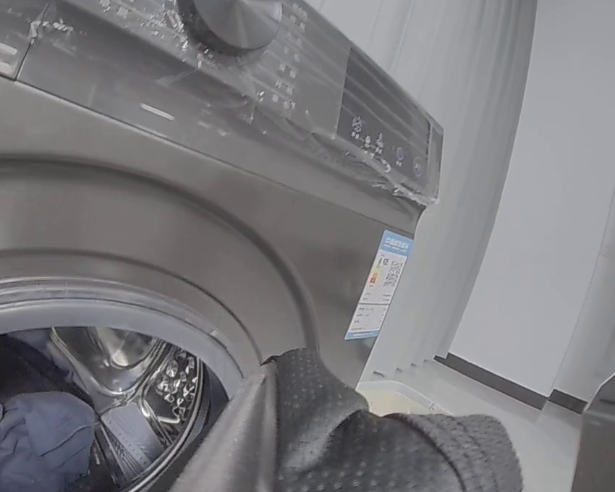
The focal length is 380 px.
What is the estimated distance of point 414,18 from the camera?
118.7cm

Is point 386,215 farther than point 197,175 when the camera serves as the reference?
Yes

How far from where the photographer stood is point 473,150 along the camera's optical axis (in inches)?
73.96

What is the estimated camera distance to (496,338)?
90.88 inches

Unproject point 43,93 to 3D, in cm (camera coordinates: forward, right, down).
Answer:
(13.1, -11.6, -6.2)

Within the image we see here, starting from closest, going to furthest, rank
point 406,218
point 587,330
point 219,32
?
point 219,32, point 406,218, point 587,330

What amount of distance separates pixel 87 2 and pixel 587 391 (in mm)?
2815

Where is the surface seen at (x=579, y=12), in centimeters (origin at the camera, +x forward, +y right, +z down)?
(208.2, 206.4, -159.5)

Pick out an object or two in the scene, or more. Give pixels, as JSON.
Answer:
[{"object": "cloth", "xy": [386, 478]}]

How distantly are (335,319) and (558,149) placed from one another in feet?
8.343

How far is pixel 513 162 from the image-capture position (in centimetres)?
236.1

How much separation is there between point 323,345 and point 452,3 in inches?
64.31

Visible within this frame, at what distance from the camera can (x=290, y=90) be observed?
21.7cm

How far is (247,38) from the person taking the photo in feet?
0.563

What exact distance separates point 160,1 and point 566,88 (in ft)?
9.467

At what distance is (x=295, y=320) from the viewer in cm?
31.3

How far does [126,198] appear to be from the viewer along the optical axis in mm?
187

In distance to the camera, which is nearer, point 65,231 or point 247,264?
point 65,231
